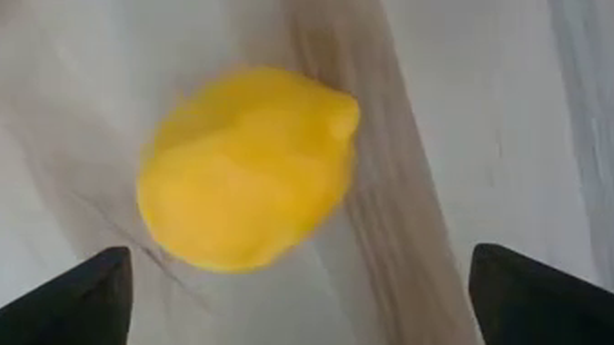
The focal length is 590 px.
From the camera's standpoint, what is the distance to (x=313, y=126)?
0.151 metres

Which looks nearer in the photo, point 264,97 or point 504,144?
point 264,97

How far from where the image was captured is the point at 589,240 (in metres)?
0.207

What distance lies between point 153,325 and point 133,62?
0.350 feet

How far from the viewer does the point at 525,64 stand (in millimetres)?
180

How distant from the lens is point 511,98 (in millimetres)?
185

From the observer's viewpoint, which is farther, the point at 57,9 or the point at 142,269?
the point at 142,269

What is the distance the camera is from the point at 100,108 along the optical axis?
18.8 centimetres

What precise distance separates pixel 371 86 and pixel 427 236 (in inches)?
2.29

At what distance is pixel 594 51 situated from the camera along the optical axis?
0.179 metres

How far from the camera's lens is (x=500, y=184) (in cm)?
19.8

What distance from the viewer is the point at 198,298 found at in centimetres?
22.2

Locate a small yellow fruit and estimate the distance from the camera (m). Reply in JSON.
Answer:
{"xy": [246, 169], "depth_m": 0.149}

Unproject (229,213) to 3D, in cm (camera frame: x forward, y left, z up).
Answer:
(15.3, 2.1, -1.1)

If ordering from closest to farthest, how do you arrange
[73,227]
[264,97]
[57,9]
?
[264,97] < [57,9] < [73,227]

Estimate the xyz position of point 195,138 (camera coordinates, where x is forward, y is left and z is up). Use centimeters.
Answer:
(14.9, 2.9, 0.9)

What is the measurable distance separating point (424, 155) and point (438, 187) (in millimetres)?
13

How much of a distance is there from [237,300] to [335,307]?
0.121ft
